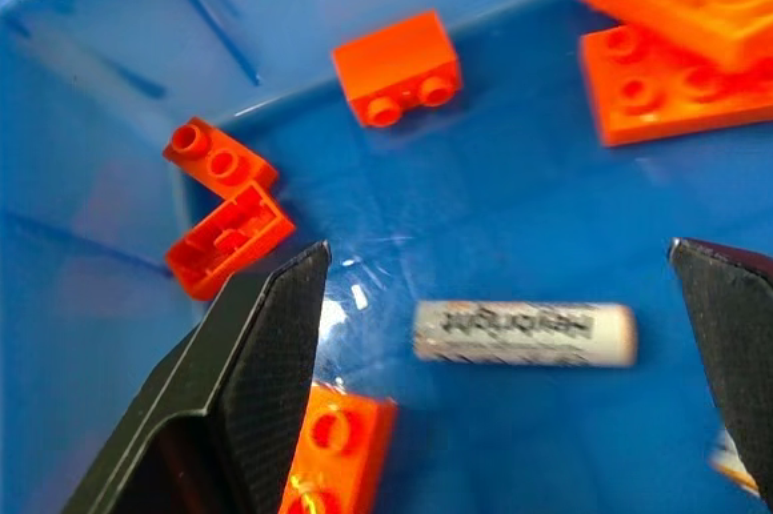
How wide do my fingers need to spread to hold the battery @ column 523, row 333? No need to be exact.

15 millimeters

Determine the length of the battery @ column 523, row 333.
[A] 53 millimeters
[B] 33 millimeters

A

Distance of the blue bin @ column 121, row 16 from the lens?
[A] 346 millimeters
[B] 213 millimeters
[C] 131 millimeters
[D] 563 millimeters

C

